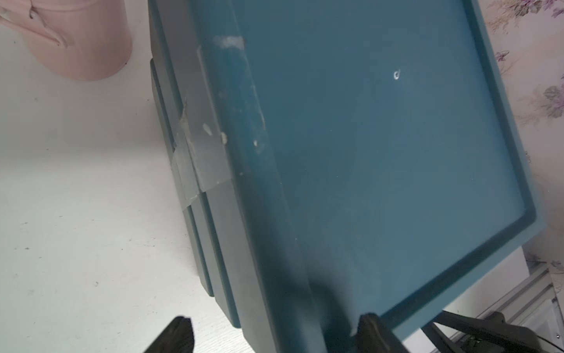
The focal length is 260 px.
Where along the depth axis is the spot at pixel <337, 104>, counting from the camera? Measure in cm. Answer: 11.9 cm
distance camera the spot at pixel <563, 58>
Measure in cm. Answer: 53.5 cm
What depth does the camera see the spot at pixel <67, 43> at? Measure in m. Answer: 0.210 m
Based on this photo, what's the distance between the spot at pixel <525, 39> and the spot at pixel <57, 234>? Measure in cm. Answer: 87.4 cm
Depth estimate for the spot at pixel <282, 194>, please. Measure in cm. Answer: 9.3 cm
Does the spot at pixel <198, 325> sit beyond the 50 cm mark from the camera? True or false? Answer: False
